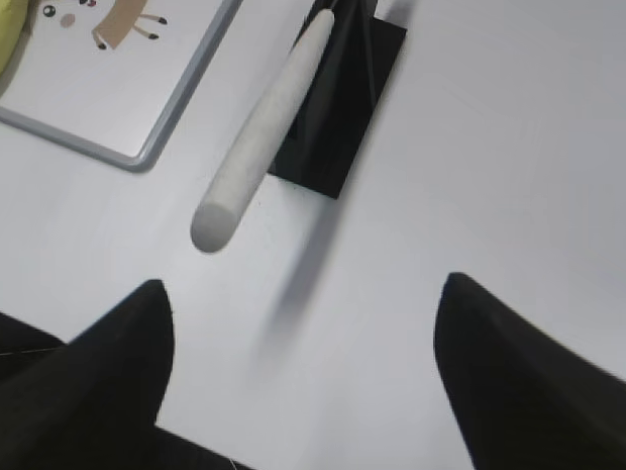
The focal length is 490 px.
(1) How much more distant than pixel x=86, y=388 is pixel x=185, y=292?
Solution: It's 263 mm deeper.
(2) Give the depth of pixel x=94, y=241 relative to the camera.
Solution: Somewhere near 343 mm.
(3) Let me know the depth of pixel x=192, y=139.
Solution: Around 364 mm.
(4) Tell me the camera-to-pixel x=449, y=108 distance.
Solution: Estimated at 379 mm.
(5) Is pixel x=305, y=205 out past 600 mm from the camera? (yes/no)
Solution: no
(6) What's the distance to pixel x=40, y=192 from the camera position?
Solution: 349 mm from the camera.
